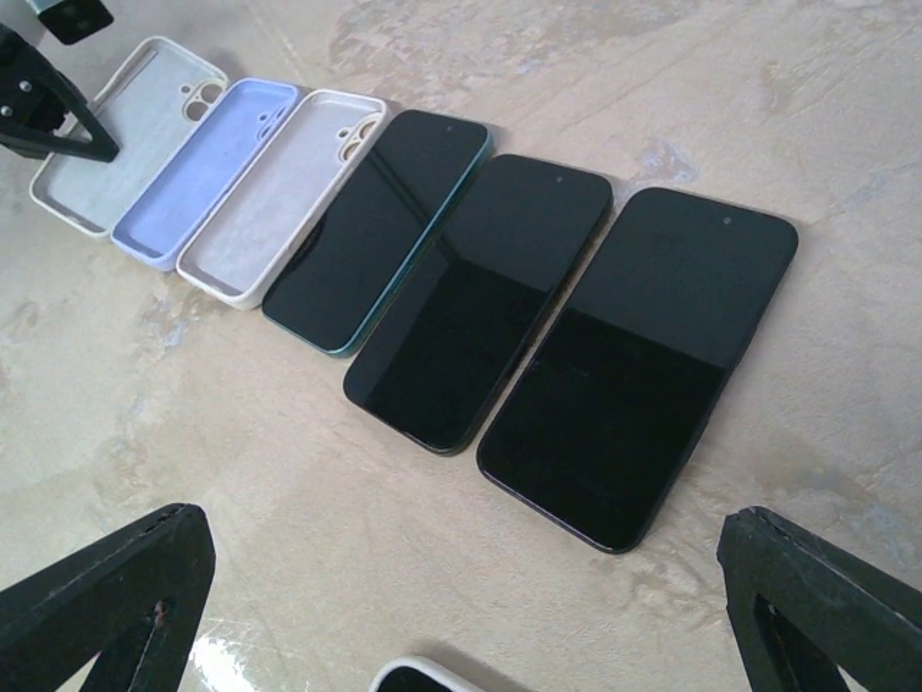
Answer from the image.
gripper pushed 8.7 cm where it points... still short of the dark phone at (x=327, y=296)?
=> yes
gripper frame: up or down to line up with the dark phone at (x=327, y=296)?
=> down
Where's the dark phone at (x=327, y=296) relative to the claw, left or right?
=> left
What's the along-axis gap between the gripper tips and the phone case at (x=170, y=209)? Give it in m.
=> 0.301 m
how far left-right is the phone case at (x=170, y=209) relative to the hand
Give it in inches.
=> left by 7.8 in
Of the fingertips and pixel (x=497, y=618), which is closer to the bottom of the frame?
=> pixel (x=497, y=618)
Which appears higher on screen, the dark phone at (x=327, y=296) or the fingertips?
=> the dark phone at (x=327, y=296)
